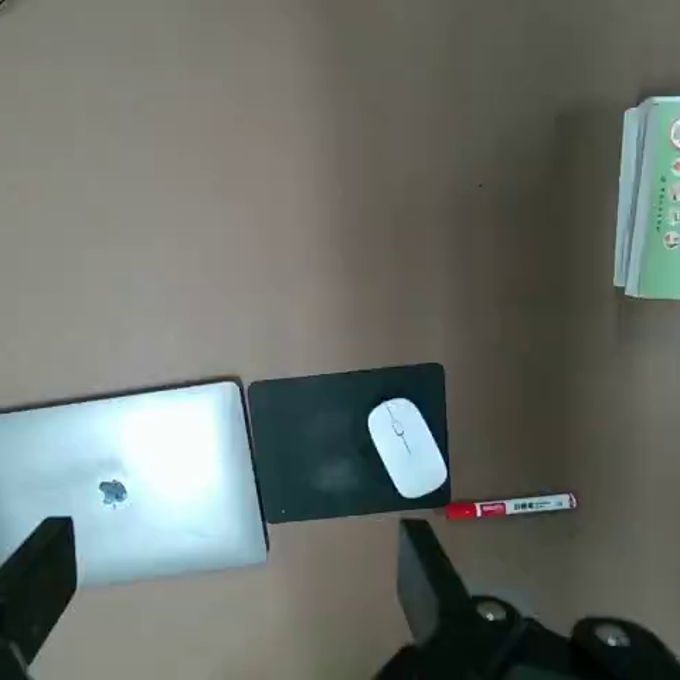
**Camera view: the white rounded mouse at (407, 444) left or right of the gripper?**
right

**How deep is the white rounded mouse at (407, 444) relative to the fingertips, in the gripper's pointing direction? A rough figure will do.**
404 mm

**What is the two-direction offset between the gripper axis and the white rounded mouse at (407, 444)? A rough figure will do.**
right by 143 mm / down by 100 mm

